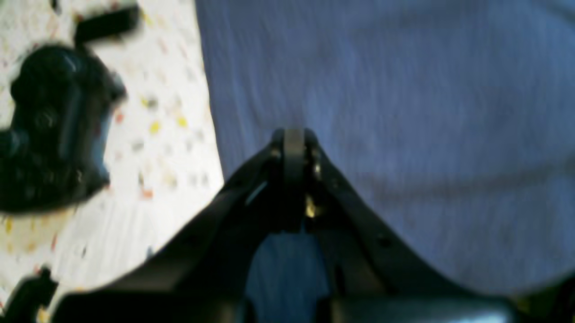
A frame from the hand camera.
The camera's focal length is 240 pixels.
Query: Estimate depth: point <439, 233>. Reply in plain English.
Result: It's roughly 15.5 cm from the lens.
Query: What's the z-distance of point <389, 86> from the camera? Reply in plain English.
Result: 18.0 cm.
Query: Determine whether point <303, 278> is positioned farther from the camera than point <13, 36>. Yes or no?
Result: no
